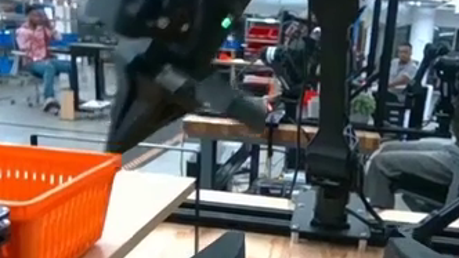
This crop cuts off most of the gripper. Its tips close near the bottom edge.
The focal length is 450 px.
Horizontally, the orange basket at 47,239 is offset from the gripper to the left.
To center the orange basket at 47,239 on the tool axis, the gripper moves 15 cm left and 8 cm down.
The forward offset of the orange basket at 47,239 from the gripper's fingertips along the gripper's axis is 15 cm.
